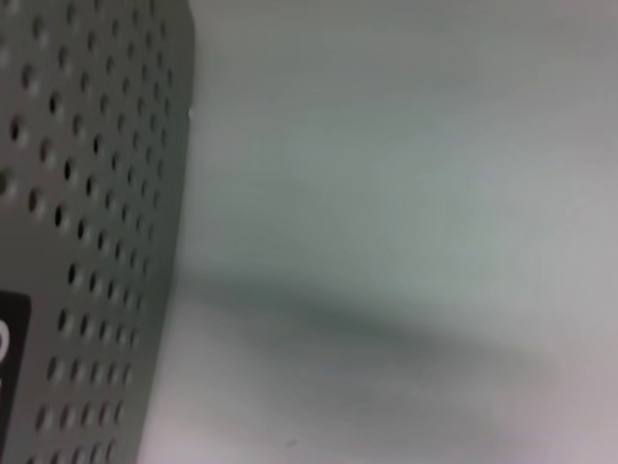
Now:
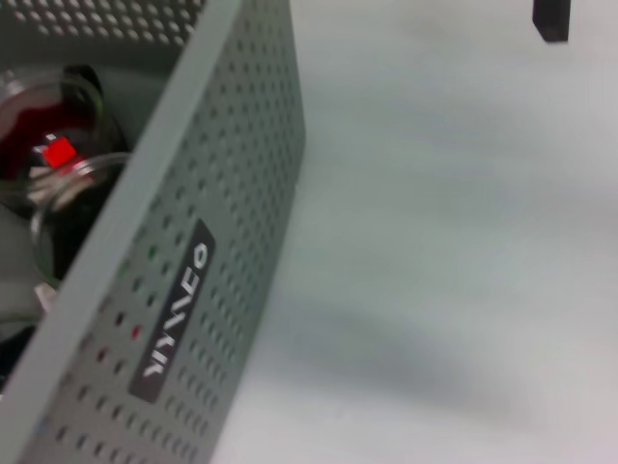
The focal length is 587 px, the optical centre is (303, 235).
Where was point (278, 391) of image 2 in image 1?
[202, 421]
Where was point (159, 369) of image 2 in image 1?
out of view
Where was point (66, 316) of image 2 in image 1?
out of view
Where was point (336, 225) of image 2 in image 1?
[256, 166]
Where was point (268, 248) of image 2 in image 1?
[156, 230]
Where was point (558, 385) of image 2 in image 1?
[576, 367]
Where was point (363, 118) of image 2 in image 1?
out of view
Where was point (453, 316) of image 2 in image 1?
[429, 285]
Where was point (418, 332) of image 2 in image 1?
[384, 313]
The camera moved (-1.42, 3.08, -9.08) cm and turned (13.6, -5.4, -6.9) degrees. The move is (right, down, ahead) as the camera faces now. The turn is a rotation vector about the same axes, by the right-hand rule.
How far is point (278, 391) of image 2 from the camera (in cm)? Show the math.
In image 1: (202, 421)
Lens distortion: small
With the camera's turn undone = (202, 421) rotated by (-13.6, 5.4, 6.9) degrees = (218, 574)
Disparity in y = 574 - 391 = 183 px
Pixels from centre = 574 - 235 = 339 px
Depth = (focal length × move down - pixels from centre × move ahead) / disparity = (587 × 3.08 - 339 × (-9.08)) / 183 = (1807.96 - (-3078.12)) / 183 = 4886.08 / 183 = 26.7 cm
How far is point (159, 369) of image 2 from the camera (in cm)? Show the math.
In image 1: out of view, so can't triangulate
Depth by eye ≈ 18.2 cm
